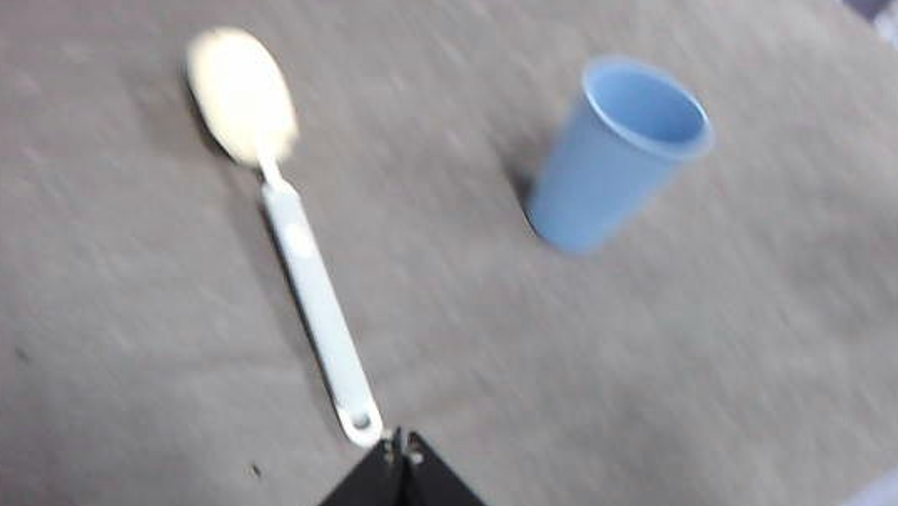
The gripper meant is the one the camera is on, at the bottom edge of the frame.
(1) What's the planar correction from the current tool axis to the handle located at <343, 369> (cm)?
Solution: Left 3.1 centimeters, down 9.7 centimeters.
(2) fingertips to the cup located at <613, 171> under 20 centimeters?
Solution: Nope.
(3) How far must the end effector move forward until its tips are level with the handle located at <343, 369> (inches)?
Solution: ~9.8 inches.
